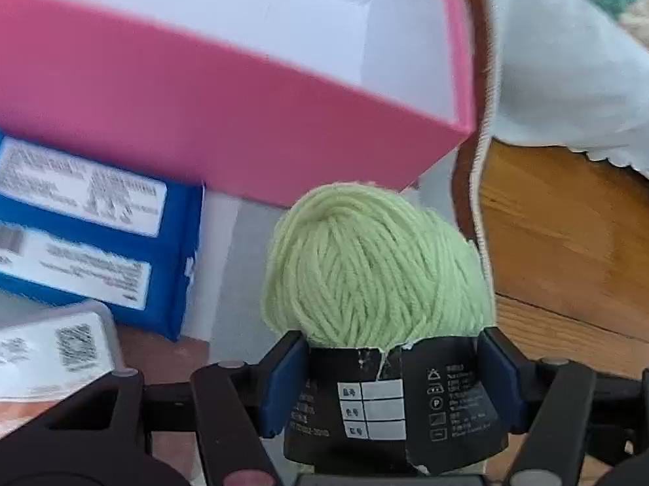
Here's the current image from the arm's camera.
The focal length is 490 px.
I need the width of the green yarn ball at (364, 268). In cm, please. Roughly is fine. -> approx. 5 cm
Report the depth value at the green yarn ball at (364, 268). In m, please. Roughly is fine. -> approx. 0.14 m
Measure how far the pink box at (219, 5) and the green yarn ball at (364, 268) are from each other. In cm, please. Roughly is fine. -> approx. 26 cm
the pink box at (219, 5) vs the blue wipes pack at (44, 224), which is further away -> the pink box
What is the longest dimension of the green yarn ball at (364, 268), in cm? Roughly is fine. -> approx. 7 cm
